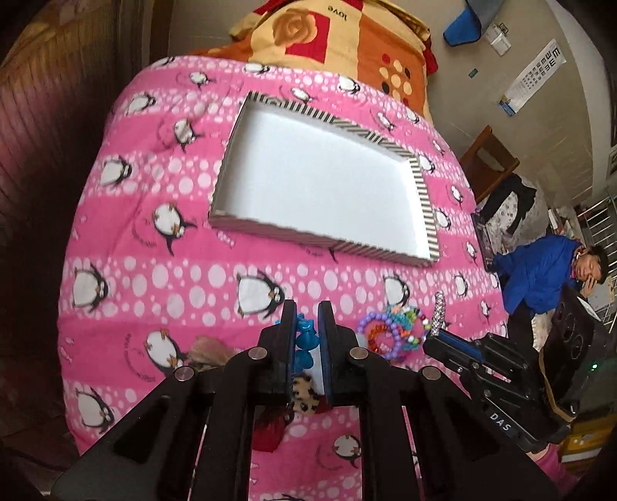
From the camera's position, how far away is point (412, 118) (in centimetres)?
47.3

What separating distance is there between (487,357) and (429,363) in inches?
6.51

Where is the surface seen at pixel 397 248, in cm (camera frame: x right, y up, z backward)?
(13.8, 0.6, -34.0)

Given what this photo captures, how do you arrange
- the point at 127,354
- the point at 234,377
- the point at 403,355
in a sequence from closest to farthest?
the point at 234,377 < the point at 127,354 < the point at 403,355

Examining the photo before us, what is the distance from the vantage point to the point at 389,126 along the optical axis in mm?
439

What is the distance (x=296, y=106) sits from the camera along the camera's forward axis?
1.064ft

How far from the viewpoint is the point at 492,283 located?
1.478ft

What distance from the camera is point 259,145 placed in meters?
0.307

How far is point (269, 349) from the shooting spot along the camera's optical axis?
81mm

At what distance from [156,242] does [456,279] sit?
0.479m

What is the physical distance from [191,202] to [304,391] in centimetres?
23.0

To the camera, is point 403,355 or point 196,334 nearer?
point 196,334

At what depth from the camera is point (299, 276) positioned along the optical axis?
0.266 metres

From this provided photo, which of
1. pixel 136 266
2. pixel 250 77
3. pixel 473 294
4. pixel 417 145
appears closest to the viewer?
pixel 136 266

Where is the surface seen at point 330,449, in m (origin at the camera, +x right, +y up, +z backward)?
(0.029, -0.227, -0.202)

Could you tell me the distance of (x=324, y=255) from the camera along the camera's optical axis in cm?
28.9

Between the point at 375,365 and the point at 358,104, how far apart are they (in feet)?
1.606

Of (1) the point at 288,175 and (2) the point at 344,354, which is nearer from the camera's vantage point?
(2) the point at 344,354

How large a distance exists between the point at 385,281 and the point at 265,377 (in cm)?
27.0

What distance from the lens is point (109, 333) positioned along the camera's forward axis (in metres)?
0.163

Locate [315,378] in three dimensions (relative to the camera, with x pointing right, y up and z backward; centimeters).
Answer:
(0.9, -11.5, -19.6)

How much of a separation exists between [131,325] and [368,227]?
1.044 feet

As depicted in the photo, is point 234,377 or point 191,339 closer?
point 234,377
